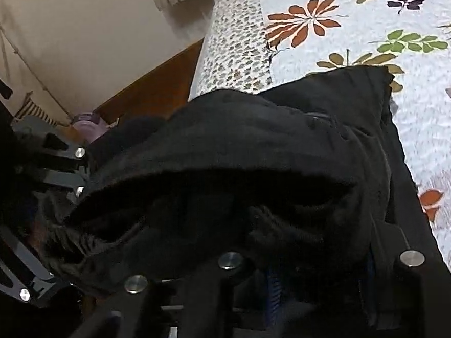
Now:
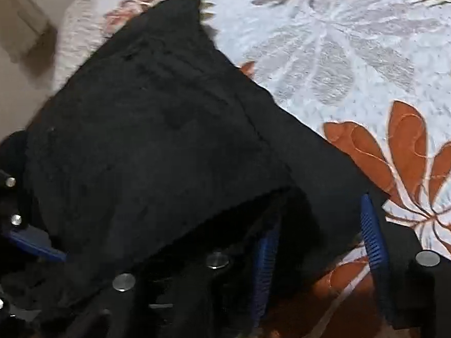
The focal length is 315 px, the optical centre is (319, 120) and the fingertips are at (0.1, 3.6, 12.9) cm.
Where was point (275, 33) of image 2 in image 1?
out of view
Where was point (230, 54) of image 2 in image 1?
[413, 164]
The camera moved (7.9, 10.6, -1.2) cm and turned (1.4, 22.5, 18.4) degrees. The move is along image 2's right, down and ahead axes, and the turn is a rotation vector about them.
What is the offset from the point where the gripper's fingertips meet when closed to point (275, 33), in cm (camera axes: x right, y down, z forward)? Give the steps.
Same point in image 1: out of view, so can't triangulate
Estimated depth: about 31.7 cm
Right of the camera: about -4.6 cm
Down from the camera: about -9.0 cm
From the fingertips = (right, down, depth) - fingertips = (-4.6, -9.0, 31.7) - (0.1, 3.6, 12.9) = (-4.7, -12.6, 18.8) cm
Between the fingers? no
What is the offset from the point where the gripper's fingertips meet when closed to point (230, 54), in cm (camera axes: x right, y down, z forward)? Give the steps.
Same point in image 1: (413, 164)
Lens distortion: small
Corrected for the turn = (413, 164) rotated by (-1.4, -22.5, -18.4) degrees = (299, 158)
Disparity in y = 158 - 54 = 104 px
Pixels from centre = 158 - 120 = 38 px
Depth = (focal length * move down - pixels from centre * move ahead) / disparity = (315 * 10.6 - 38 * (-1.2)) / 104 = (3339 - (-45.6)) / 104 = 3384.6 / 104 = 32.5 cm
Right of the camera: about -9.6 cm
Down from the camera: about -7.0 cm
From the fingertips = (right, down, depth) - fingertips = (-9.6, -7.0, 32.5) - (0.1, 3.6, 12.9) = (-9.7, -10.6, 19.6) cm
Between the fingers? no
